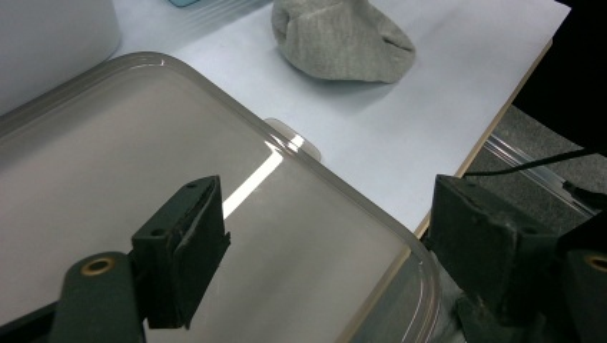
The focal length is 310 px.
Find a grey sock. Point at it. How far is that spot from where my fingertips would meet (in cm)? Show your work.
Where the fingertips would meet: pixel (331, 189), depth ≈ 11.2 cm
Grey sock: pixel (344, 37), depth ≈ 22.8 cm
Forward = object depth − fingertip depth = 22.8 − 11.2 = 11.6 cm
Right of the fingertips ≈ 2.0 cm
Down from the fingertips ≈ -10.5 cm
Total distance = √(forward² + right² + down²) = √(11.6² + 2.0² + (-10.5)²) = 15.8 cm
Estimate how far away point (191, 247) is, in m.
0.07
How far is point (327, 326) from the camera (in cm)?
14.5
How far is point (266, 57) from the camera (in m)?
0.23
